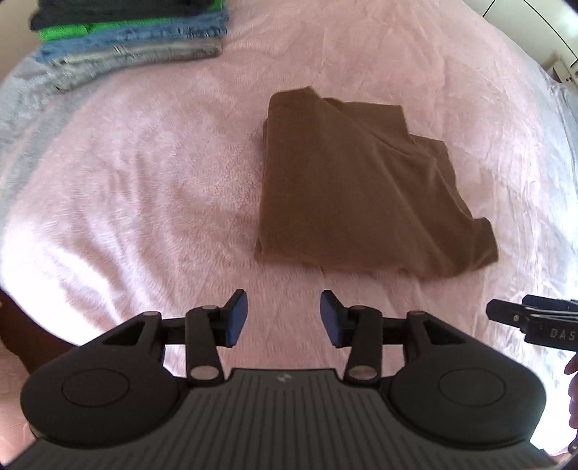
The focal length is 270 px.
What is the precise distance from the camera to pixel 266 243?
0.777 feet

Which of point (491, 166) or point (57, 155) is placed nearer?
point (57, 155)

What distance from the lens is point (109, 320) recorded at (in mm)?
208

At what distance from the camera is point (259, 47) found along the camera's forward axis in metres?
0.349

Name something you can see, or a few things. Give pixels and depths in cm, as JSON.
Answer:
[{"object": "pink bedspread", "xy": [145, 181], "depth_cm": 25.4}, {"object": "brown garment", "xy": [354, 185], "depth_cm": 25.0}]

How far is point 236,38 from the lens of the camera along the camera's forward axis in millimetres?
351

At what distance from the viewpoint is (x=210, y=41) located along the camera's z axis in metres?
0.322

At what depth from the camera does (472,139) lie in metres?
0.353

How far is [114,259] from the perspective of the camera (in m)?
0.225

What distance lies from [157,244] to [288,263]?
0.127 m

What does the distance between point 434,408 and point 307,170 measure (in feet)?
0.728

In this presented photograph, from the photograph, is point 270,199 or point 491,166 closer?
point 270,199

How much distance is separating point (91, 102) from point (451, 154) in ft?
1.711

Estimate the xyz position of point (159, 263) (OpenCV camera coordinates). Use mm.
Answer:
(-115, 28, 232)

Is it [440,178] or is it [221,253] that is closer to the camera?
[221,253]

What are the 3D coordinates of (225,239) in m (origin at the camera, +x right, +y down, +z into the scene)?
(-0.054, 0.006, 0.250)

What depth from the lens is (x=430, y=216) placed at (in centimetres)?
28.4

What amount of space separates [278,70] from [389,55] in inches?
8.65
